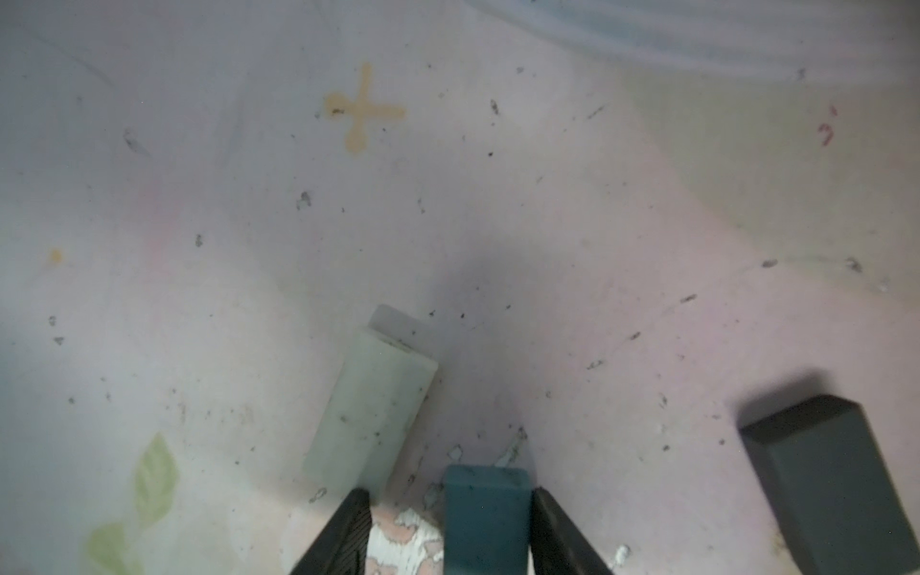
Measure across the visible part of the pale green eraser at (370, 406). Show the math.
Actual size ≈ 4.6 cm
Edges: (333, 492), (399, 342)
Size in the image = √((399 - 333)² + (492 - 342)²) = 164 px
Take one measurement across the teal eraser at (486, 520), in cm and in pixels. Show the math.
Actual size ≈ 2.3 cm
Edges: (445, 520), (529, 520)
Size in the image = 529 - 445 = 84 px
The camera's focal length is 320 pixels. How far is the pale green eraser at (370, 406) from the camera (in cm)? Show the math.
Depth = focal length × actual size / size in the image = 320 × 4.6 / 164 = 9.0 cm
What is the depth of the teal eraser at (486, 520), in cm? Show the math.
Depth = focal length × actual size / size in the image = 320 × 2.3 / 84 = 8.8 cm
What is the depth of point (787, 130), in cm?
8.5
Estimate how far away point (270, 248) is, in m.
0.10
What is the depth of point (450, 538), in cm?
9.0
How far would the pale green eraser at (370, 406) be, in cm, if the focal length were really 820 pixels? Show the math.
Depth = focal length × actual size / size in the image = 820 × 4.6 / 164 = 23.0 cm
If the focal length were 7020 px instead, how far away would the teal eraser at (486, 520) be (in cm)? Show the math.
Depth = focal length × actual size / size in the image = 7020 × 2.3 / 84 = 192.2 cm
